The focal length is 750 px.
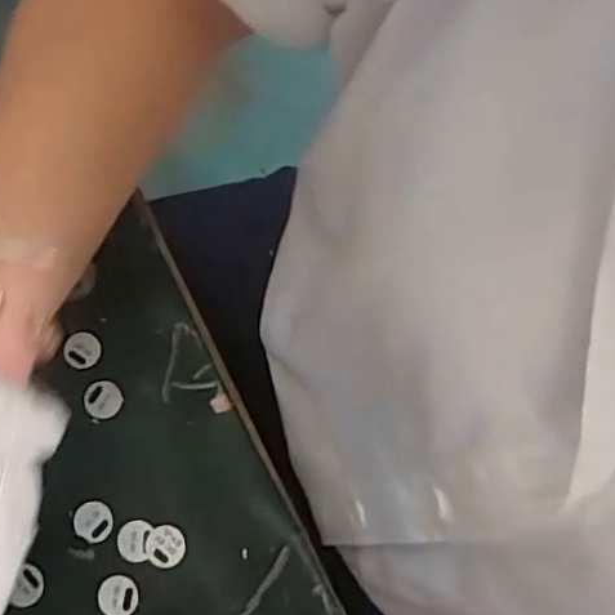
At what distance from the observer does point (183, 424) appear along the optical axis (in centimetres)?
33.3

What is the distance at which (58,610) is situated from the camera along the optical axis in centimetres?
30.8

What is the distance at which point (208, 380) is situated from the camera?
1.115ft

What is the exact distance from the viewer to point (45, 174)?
0.832 ft

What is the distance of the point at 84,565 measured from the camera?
0.31 m

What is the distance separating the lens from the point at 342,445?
12.96 inches

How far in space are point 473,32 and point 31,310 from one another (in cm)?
15.9

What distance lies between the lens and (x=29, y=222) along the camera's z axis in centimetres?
24.4

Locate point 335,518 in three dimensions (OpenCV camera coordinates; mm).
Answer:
(10, 98, 362)

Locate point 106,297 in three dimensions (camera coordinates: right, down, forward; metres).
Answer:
(-0.097, -0.005, 0.345)

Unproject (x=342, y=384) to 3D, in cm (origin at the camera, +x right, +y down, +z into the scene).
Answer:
(1.1, 3.0, 30.4)

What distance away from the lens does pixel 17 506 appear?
0.740 feet

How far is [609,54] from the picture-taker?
0.18 m
